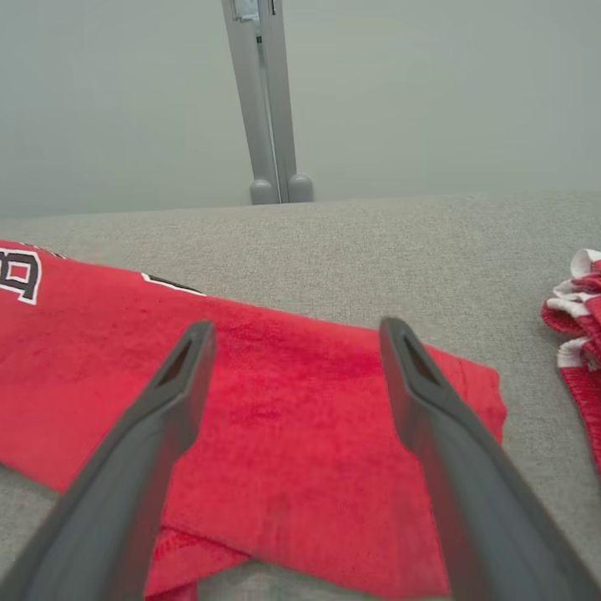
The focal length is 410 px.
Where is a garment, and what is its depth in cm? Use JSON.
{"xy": [98, 368], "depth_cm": 20.1}
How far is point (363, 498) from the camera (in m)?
0.166
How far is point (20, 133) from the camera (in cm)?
60.1
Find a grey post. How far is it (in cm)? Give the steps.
Pixel: (276, 98)
Endpoints: (239, 105), (290, 97)
Span in the image = sqrt((290 - 239)^2 + (105 - 97)^2) = 52 px
Real span: about 7.0 cm
Depth = focal length * real span / span in the image = 410 * 7.0 / 52 = 55.2 cm
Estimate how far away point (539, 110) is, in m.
0.511
